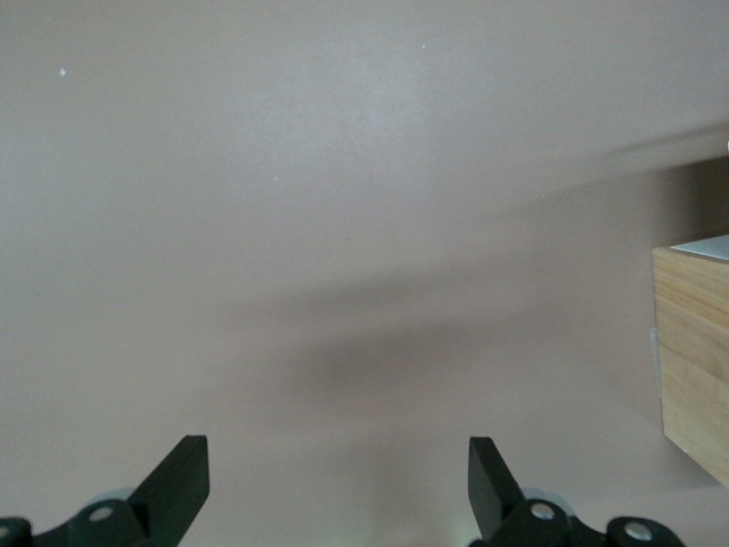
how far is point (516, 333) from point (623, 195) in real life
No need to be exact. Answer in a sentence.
The distance separating point (623, 195) and point (516, 333) is roughly 20 cm.
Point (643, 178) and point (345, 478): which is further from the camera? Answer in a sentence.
Checking point (643, 178) against point (345, 478), the farther from the camera turns out to be point (345, 478).
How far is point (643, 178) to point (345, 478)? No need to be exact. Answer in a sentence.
The distance from point (643, 178) to point (345, 478) is 53 cm.
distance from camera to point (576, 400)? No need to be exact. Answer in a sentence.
In this image, the depth of point (576, 400) is roughly 57 cm.
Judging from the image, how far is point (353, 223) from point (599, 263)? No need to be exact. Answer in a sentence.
A string stretched from point (353, 223) to point (599, 263) would measure 30 cm.
